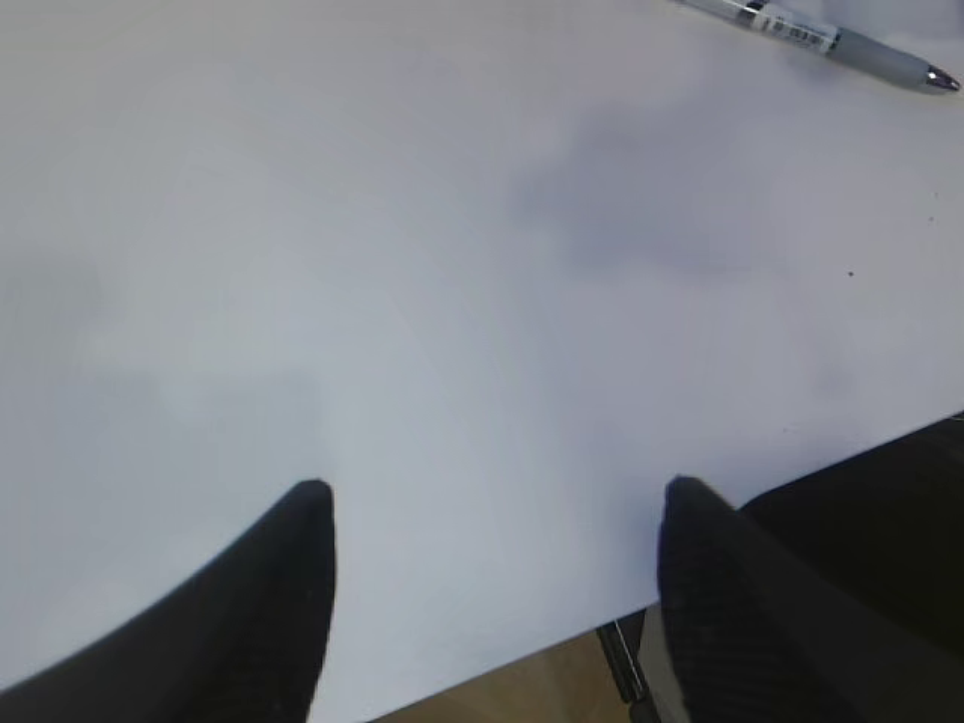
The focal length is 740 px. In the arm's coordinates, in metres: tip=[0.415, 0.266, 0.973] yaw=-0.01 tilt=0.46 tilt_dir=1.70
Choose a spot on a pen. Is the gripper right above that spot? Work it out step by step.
Pen: at (845, 45)
Going straight down, the gripper lands at: (520, 450)
Gap right in the image ≈ 0.134 m
Gap up in the image ≈ 0.170 m
Image right, in the arm's axes = (cos(yaw), sin(yaw)) = (cos(-0.01), sin(-0.01)) = (1.000, -0.010)
Image up, in the arm's axes = (-sin(yaw), cos(yaw)) = (0.010, 1.000)
Move = gap right * image right + gap up * image up = 0.134 * (1.000, -0.010) + 0.170 * (0.010, 1.000) = (0.136, 0.169) m
Goal = tip + move = (0.415, 0.266) + (0.136, 0.169) = (0.551, 0.435) m
Distance to move = sqrt(0.136^2 + 0.169^2) = 0.217 m
Lined up (within 0.02 m)? 0.217 >= 0.02, so no
